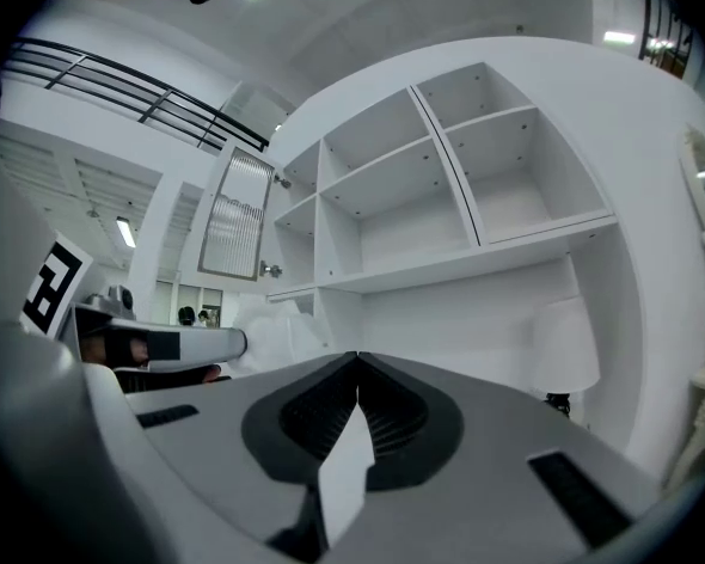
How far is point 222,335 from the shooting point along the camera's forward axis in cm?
12.0

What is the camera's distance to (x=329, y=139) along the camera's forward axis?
650mm

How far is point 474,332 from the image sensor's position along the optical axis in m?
0.464

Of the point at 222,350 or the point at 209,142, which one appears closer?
the point at 222,350

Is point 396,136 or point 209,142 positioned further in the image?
point 209,142

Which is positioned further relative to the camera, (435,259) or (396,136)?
(396,136)

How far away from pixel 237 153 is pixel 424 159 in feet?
2.521

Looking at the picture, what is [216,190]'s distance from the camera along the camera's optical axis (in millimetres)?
541

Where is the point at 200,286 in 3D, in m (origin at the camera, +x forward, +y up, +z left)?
(0.476, -0.020, 0.481)

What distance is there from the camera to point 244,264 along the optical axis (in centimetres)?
61.2

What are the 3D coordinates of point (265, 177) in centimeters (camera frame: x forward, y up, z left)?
(72.4, 48.5, 41.0)

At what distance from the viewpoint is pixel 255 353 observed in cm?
14.1

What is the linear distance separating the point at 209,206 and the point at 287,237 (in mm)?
351

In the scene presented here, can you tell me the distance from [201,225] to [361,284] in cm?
57.6

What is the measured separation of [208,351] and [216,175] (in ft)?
2.499

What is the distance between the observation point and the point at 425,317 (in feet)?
1.824

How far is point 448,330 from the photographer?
51.0 centimetres
